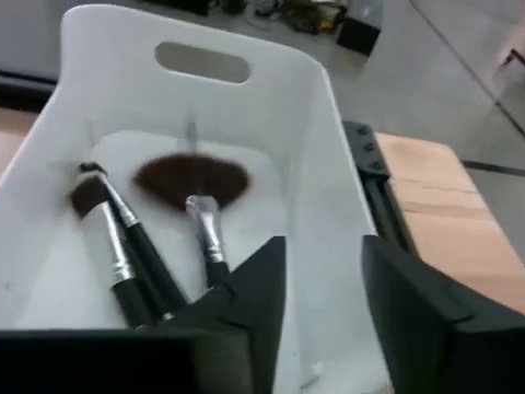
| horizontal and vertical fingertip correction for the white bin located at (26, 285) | 13.0 centimetres left, 3.6 centimetres down |
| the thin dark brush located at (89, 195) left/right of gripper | left |
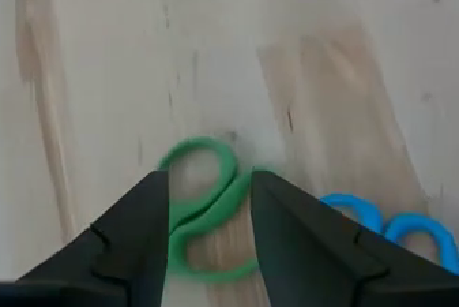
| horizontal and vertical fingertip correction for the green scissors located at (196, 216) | 0.0 centimetres left, 4.4 centimetres down |
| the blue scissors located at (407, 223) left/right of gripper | right |
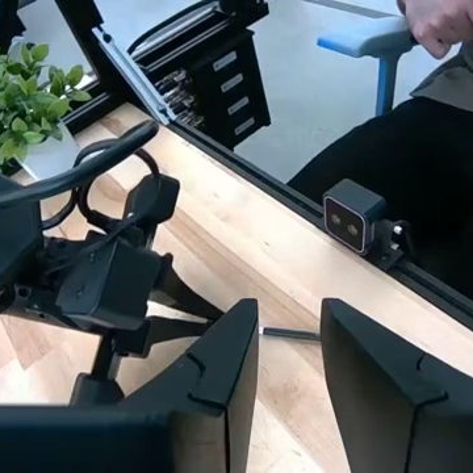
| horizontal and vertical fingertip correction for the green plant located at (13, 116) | 25.4 centimetres left, 2.8 centimetres up |
